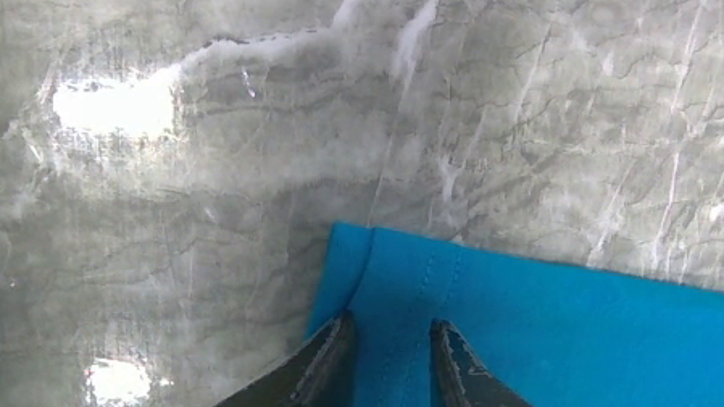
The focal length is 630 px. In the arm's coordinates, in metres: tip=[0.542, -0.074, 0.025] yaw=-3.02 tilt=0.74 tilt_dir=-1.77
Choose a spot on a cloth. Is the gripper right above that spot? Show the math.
Cloth: pixel (640, 365)
Going straight down, the gripper lands at: (383, 324)
Gap right in the image ~ 0.073 m
Gap up in the image ~ -0.017 m
Image right, in the arm's axes = (cos(yaw), sin(yaw)) = (cos(-3.02), sin(-3.02)) = (-0.993, -0.121)
Image up, in the arm's axes = (-sin(yaw), cos(yaw)) = (0.121, -0.993)
Move = gap right * image right + gap up * image up = 0.073 * (-0.993, -0.121) + (-0.017) * (0.121, -0.993) = (-0.075, 0.008) m
Goal = tip + move = (0.542, -0.074) + (-0.075, 0.008) = (0.467, -0.066) m
Length of the move = sqrt((-0.075)**2 + 0.008**2) = 0.075 m
Lined up (within 0.02 m)? 0.075 >= 0.02, so no
